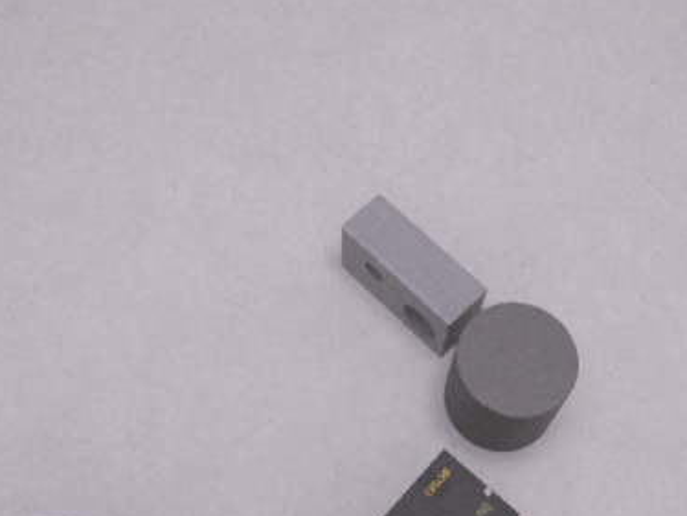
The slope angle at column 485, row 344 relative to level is 0°.
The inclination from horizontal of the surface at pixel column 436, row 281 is 0°.
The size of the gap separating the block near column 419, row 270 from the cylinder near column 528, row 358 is 8 mm.
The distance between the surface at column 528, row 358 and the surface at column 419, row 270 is 72 mm.
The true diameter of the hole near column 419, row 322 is 23 mm.
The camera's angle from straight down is 26°.
